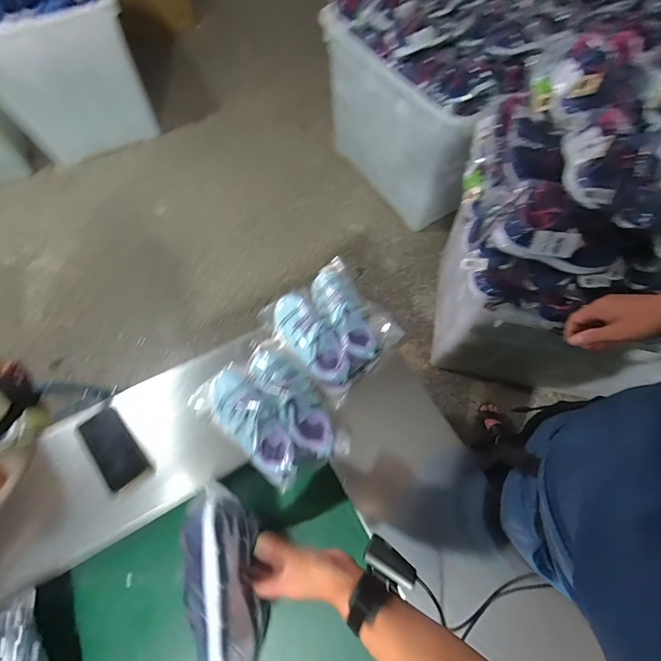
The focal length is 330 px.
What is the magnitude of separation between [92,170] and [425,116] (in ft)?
5.663

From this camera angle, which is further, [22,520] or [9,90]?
[9,90]

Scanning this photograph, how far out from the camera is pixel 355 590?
40.7 centimetres

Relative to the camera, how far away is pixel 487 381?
4.791 ft

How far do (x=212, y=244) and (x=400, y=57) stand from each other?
1079mm

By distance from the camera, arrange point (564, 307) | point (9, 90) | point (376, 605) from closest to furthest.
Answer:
point (376, 605)
point (564, 307)
point (9, 90)

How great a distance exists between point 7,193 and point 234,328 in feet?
5.036

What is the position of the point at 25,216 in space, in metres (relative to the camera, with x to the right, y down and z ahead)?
(-1.622, -0.610, 1.744)

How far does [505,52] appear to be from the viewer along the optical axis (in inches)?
47.85

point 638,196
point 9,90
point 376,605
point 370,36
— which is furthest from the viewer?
point 9,90

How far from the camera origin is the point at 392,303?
157.3 centimetres

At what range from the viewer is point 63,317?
1.599 m

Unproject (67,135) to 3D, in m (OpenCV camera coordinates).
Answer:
(-1.439, -1.065, 1.789)

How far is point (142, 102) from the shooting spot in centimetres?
179.8

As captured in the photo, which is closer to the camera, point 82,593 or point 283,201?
point 82,593

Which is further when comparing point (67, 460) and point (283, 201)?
point (283, 201)

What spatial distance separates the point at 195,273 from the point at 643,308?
5.060 ft

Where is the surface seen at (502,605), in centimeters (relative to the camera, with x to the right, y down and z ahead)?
(28.0, 44.9, 54.1)

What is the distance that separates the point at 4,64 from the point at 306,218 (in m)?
1.501

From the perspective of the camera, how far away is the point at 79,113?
5.723 ft

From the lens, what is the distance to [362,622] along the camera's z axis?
393 millimetres

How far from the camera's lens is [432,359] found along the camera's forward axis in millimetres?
1469

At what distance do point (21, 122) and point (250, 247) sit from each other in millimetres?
1351
